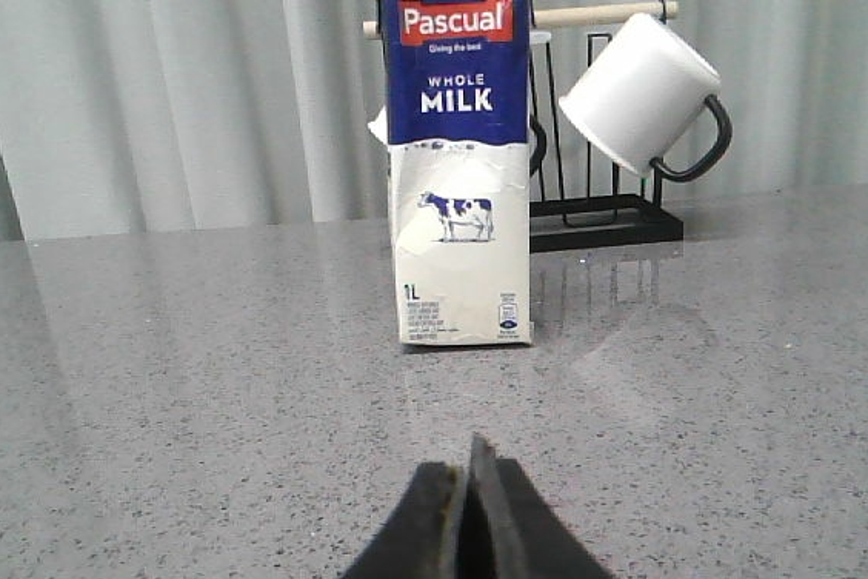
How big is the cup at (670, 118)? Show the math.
True size: about 11.5 cm
Edges: (598, 57), (717, 159)
Size in pixels = sqrt((717 - 598)^2 + (159 - 57)^2) = 157 px
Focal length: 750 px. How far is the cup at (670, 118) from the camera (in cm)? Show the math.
Depth = focal length * true size / size in pixels = 750 * 11.5 / 157 = 54.9 cm
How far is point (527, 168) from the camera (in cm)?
38.6
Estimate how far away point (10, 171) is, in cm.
74.2
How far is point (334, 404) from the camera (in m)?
0.37
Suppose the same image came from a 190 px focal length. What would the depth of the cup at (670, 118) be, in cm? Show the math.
Depth = focal length * true size / size in pixels = 190 * 11.5 / 157 = 13.9 cm
